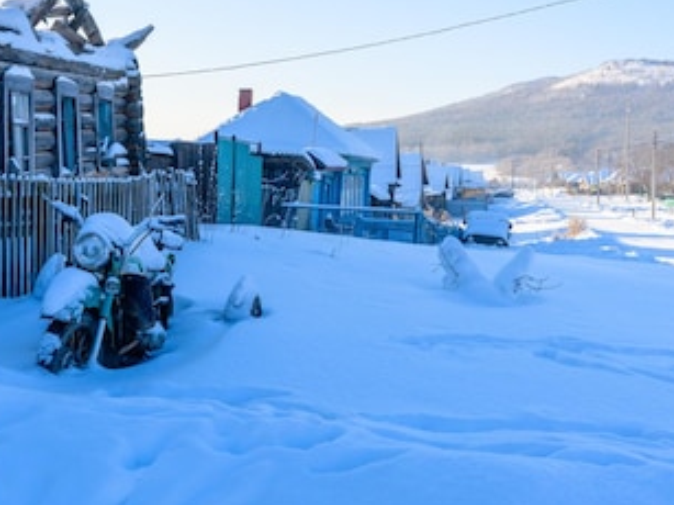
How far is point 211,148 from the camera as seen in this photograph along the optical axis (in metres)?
26.7

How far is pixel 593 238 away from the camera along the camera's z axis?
135 ft

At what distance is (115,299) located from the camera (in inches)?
290

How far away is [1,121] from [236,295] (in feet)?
29.8

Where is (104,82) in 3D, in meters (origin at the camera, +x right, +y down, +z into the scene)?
(-4.67, -3.40, 19.84)

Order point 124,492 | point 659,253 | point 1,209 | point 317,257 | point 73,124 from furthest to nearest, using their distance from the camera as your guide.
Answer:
point 659,253 → point 73,124 → point 317,257 → point 1,209 → point 124,492

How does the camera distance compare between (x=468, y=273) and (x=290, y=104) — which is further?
(x=290, y=104)

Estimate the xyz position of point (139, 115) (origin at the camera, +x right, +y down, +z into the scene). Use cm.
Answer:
(-422, -291, 2111)

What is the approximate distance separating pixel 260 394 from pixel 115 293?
1.95 meters

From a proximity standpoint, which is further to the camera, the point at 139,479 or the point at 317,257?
the point at 317,257

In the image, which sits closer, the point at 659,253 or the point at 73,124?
the point at 73,124

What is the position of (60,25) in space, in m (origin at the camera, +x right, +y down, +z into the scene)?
(-5.23, -4.28, 18.76)

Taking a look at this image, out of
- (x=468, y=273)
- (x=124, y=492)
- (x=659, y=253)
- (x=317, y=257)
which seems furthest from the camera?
(x=659, y=253)

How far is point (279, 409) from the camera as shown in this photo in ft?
17.4

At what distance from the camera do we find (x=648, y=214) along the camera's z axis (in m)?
79.6

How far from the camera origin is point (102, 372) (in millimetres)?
7079

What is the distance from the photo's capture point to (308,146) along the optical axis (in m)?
34.3

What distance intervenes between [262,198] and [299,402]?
75.5ft

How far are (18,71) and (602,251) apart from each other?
2237cm

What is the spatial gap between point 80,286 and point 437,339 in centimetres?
292

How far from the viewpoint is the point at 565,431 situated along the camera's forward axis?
507 cm

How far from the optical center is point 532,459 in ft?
13.2

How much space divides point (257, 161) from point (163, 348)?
20.0 metres
